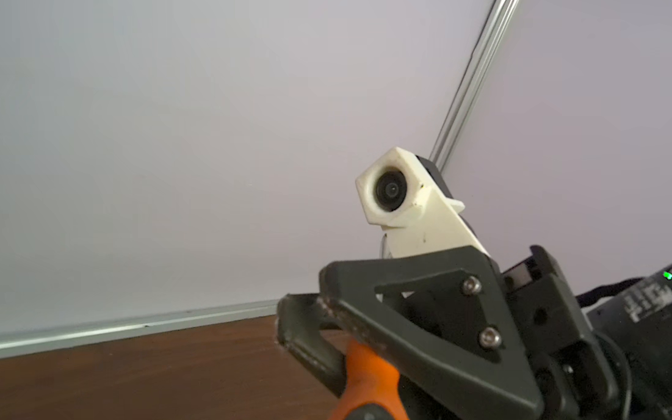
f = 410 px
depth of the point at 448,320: 15.1 centimetres
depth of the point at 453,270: 14.8 centimetres
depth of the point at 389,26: 61.7 centimetres
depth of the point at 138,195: 52.4 centimetres
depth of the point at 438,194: 20.2 centimetres
